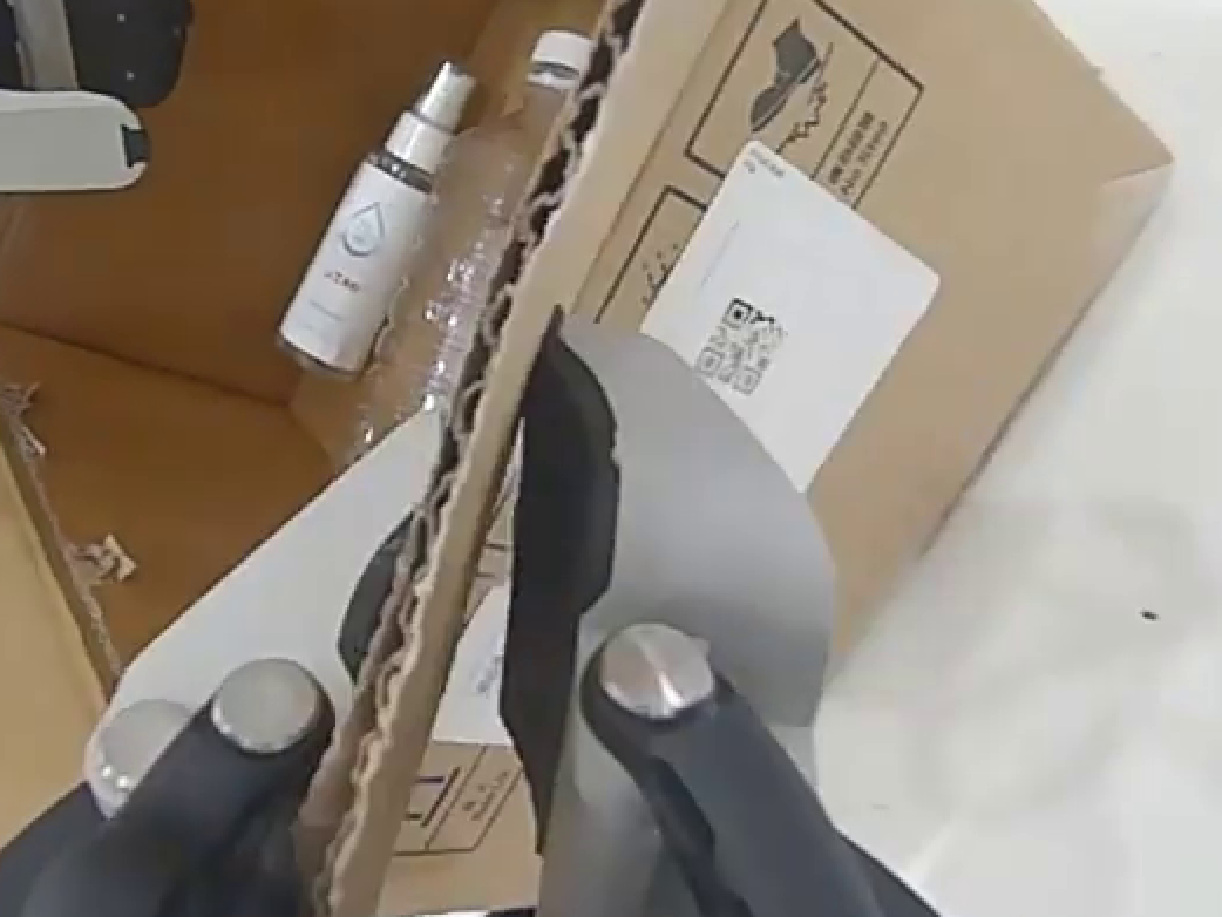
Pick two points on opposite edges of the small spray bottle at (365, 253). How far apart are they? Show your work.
True size ≈ 13.2 cm
Endpoints: (313, 367), (454, 65)
Size in the image = √((454 − 313)² + (367 − 65)²) = 333 px
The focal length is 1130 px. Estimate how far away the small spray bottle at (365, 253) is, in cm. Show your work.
Depth = focal length × true size / size in the image = 1130 × 13.2 / 333 = 44.8 cm
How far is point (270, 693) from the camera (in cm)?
8.7
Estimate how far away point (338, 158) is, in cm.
46.8
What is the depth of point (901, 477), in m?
0.256
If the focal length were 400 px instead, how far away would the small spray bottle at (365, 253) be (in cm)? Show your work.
Depth = focal length × true size / size in the image = 400 × 13.2 / 333 = 15.9 cm
